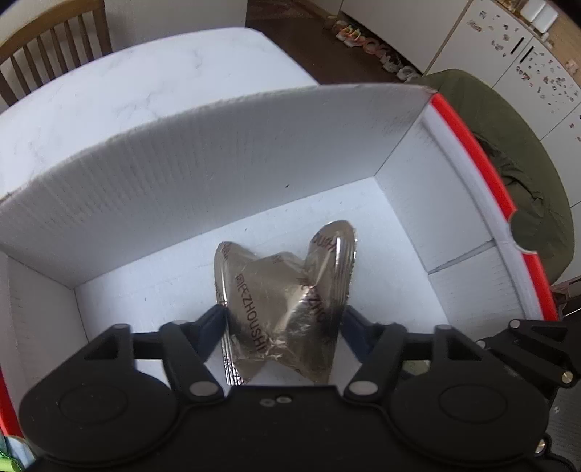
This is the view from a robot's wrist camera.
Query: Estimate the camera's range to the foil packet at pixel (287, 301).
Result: 0.130 m
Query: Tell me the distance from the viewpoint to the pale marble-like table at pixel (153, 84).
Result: 0.237 m
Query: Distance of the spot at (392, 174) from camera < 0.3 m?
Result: yep
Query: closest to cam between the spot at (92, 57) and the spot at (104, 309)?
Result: the spot at (104, 309)
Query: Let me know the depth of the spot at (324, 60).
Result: 1.493 m
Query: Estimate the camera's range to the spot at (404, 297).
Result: 0.201 m
